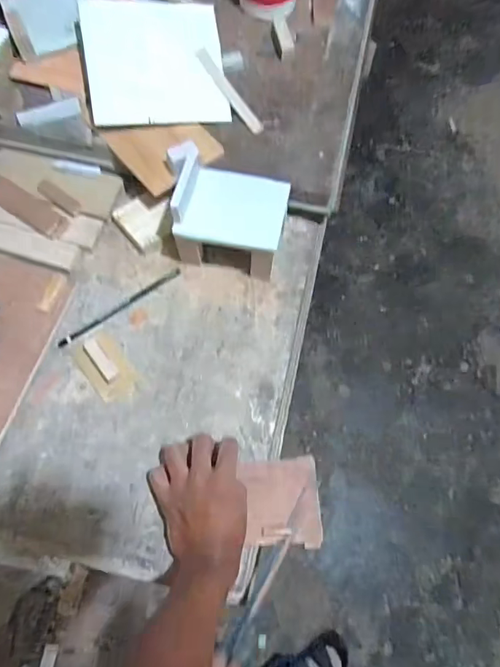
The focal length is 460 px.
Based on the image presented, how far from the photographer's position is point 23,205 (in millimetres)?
553

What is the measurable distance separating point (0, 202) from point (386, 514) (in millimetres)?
1142

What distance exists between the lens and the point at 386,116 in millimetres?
1684

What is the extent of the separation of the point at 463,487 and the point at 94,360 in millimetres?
1124

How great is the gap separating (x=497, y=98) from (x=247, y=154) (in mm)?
1687

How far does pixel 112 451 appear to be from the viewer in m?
0.481

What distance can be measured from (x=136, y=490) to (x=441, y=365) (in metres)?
1.136

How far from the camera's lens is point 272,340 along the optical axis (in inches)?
20.78

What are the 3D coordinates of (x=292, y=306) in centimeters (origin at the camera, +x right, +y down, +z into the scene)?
(5.0, -3.2, 54.5)

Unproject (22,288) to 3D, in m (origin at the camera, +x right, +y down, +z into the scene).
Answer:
(-0.259, -0.051, 0.523)

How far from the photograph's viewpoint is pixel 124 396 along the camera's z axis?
19.66 inches

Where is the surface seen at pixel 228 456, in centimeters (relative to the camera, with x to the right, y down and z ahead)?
(-2.1, 11.9, 44.1)

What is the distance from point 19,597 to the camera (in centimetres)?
110.7

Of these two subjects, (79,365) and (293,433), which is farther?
(293,433)

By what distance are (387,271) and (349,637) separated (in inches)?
40.43

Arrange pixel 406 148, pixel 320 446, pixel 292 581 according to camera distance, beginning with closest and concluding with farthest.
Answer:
pixel 292 581, pixel 320 446, pixel 406 148

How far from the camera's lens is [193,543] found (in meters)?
0.415

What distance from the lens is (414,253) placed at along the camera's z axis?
1.500m

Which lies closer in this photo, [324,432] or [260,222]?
[260,222]

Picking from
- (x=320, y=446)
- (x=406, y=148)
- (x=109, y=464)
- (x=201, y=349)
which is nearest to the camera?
(x=109, y=464)

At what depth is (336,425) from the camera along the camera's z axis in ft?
4.279

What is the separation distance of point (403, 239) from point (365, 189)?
0.222 meters

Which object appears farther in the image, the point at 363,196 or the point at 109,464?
the point at 363,196
